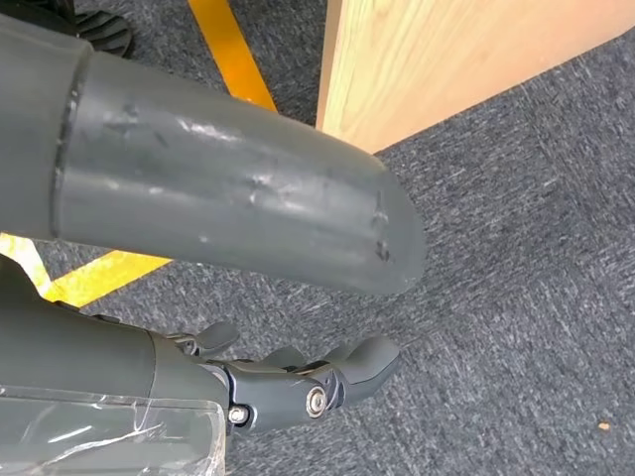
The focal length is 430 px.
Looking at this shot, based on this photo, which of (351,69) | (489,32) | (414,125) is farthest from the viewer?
(414,125)

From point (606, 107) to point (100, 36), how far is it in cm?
88.1

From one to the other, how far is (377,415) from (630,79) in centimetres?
73.6

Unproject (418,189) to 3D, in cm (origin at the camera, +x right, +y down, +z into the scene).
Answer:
(17.0, -8.2, 74.8)

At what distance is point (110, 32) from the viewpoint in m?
0.70

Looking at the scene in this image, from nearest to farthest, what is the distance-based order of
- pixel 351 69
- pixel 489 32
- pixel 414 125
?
pixel 351 69 → pixel 489 32 → pixel 414 125

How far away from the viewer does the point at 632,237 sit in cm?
77.5

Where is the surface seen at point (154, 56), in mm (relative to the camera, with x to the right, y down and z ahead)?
(-284, -316, 722)

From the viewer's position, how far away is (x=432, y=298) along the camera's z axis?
0.75 meters

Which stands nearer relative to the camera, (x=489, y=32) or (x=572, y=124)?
(x=489, y=32)

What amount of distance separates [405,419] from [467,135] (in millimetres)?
502

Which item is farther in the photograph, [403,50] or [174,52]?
[174,52]

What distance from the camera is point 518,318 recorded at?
75.5 centimetres

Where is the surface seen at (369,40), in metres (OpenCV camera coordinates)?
(0.033, -0.127, 0.278)

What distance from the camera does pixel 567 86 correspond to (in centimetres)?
77.9

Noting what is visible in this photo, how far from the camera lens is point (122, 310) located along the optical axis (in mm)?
701

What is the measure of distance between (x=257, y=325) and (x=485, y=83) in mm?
510

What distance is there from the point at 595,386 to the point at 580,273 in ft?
0.64

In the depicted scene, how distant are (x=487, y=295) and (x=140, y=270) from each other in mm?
596

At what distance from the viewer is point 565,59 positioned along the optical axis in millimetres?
761

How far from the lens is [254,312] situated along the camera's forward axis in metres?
0.72

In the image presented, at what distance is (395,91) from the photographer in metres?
0.43

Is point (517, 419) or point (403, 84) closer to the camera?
point (403, 84)
